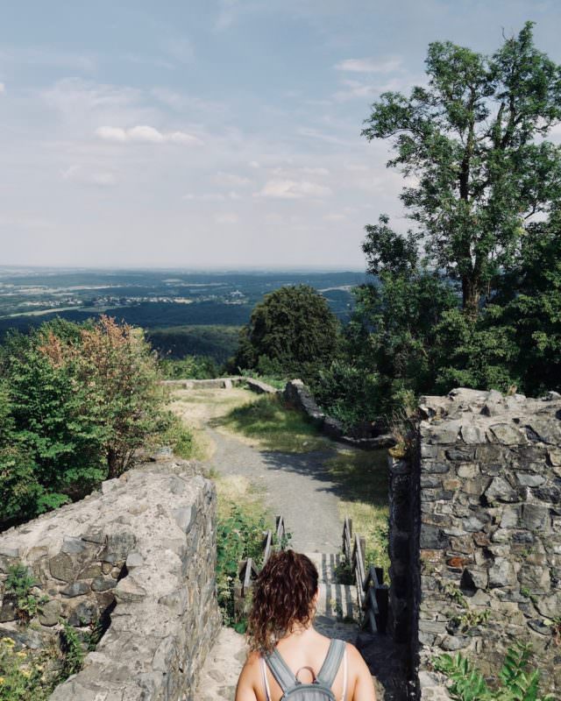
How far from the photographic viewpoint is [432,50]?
13.6 m

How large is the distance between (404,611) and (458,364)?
622cm

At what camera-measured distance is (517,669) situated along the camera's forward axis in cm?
294

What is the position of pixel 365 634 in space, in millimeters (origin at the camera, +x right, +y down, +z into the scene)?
(1141, 3797, 6996)

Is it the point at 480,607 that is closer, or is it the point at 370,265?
the point at 480,607

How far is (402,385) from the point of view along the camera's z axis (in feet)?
43.5

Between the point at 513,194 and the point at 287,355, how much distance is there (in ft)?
95.0

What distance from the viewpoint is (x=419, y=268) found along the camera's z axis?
47.8ft

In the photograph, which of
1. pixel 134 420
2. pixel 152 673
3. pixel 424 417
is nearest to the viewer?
pixel 152 673

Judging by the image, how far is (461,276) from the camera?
1388cm

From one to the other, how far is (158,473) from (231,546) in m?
2.98

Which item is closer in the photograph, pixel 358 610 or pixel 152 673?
pixel 152 673

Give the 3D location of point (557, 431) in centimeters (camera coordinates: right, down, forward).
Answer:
(283, 83, 534)

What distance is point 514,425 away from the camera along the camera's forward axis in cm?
546

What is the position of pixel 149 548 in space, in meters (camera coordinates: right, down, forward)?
(-1.31, 1.97, 5.23)

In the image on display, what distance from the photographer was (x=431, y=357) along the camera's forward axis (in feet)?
42.5

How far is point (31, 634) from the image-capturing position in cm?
512

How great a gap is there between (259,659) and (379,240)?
46.0 feet

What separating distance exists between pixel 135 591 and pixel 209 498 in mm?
2062

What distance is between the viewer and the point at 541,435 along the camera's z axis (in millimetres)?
5355

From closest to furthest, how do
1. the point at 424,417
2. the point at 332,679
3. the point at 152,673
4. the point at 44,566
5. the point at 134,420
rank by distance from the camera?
the point at 332,679 < the point at 152,673 < the point at 44,566 < the point at 424,417 < the point at 134,420

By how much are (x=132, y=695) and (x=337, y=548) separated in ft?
26.0
